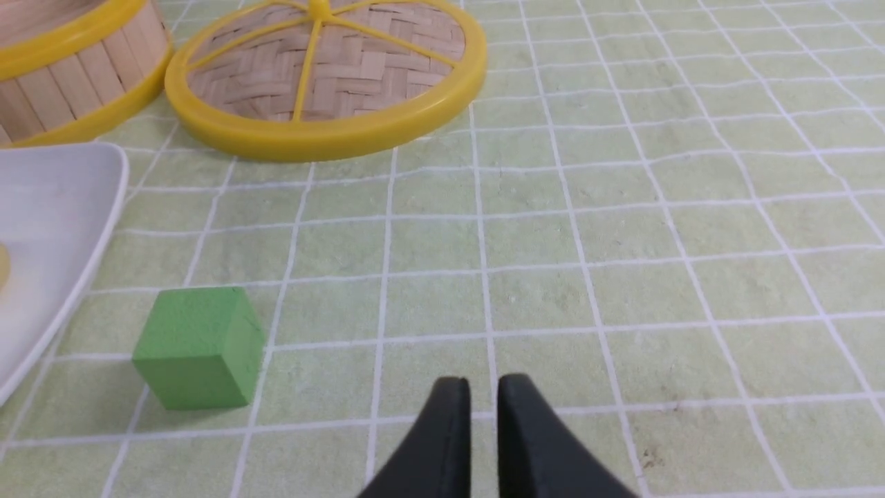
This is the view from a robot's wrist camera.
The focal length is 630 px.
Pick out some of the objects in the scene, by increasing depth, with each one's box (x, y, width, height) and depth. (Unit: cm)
- green block: [133, 287, 132, 123], 23.6 cm
- white bowl: [0, 142, 129, 264], 34.7 cm
- yellow woven basket: [0, 0, 172, 148], 39.0 cm
- yellow woven basket lid: [166, 0, 321, 162], 40.5 cm

